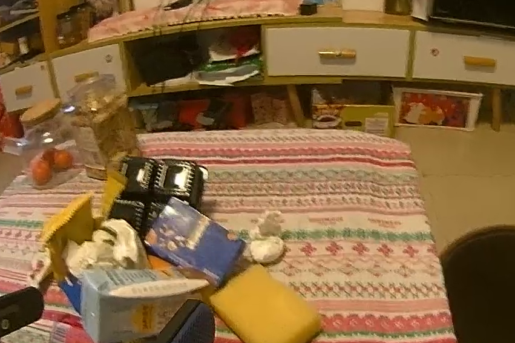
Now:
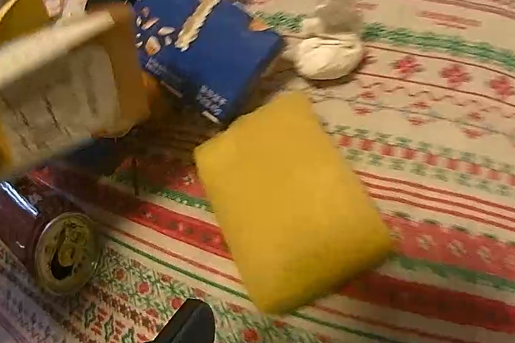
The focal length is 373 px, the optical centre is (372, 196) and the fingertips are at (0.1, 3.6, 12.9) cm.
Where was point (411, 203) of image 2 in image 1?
[325, 309]
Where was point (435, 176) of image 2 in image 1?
[334, 295]
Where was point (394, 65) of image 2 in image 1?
[301, 249]
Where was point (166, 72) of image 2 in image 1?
[182, 261]
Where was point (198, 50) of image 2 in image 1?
[200, 249]
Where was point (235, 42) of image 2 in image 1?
[220, 245]
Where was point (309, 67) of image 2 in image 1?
[258, 256]
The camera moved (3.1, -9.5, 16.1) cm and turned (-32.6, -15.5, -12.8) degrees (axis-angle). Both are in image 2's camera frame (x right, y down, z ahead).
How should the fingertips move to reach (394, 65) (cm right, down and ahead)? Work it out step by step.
Match in image 1: (301, 249)
Lens distortion: too large to triangulate
Depth ≈ 20.8 cm
Right of the camera ≈ 1.3 cm
Down from the camera ≈ -7.7 cm
Offset = (right, down, depth) − fingertips = (1.3, -7.7, 20.8) − (0.1, 3.6, 12.9) = (1.2, -11.3, 7.9) cm
Between the fingers? no
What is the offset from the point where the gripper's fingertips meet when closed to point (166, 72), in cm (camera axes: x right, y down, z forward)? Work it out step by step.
Match in image 1: (182, 261)
Lens distortion: large, but it has little effect on this depth
Corrected for the turn = (182, 261) rotated by (32.6, 15.5, 12.8) degrees = (301, 10)
Shift in x = 301 − 166 = 135 px
Pixels from centre = 301 − 372 = -71 px
Depth = (focal length × move right − pixels from centre × move ahead) / shift = (373 × 3.1 − (-71) × 16.1) / 135 = (1156.3 − (-1143.1)) / 135 = 2299.4 / 135 = 17.0 cm
Right of the camera ≈ -11.1 cm
Down from the camera ≈ -6.6 cm
Offset = (right, down, depth) − fingertips = (-11.1, -6.6, 17.0) − (0.1, 3.6, 12.9) = (-11.2, -10.2, 4.1) cm
Between the fingers? no
